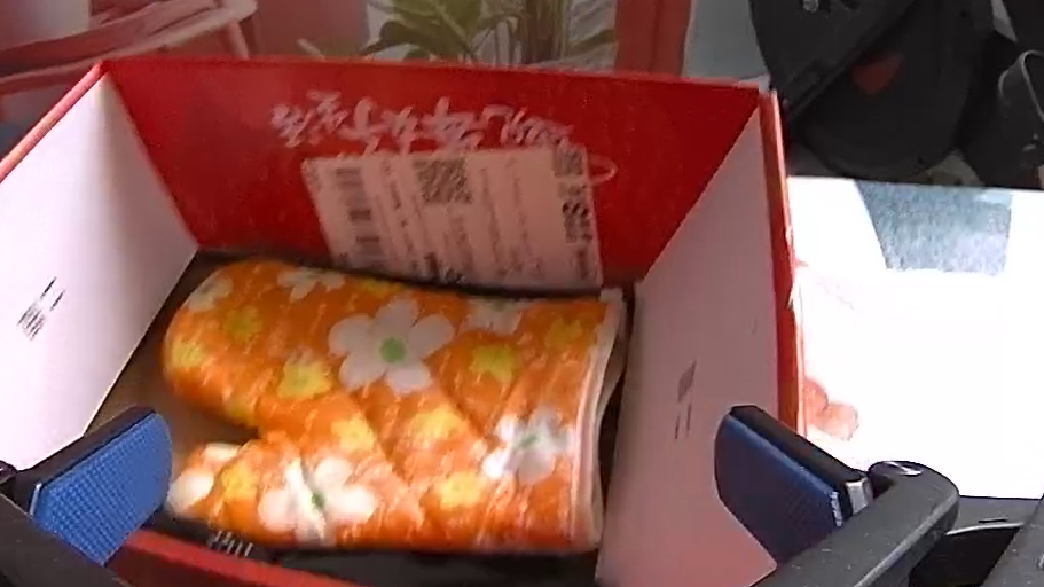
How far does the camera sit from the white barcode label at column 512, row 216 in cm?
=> 38.0
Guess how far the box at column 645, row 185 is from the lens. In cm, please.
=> 35.5
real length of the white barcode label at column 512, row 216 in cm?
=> 13.1
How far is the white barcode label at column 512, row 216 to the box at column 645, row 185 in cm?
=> 6.1
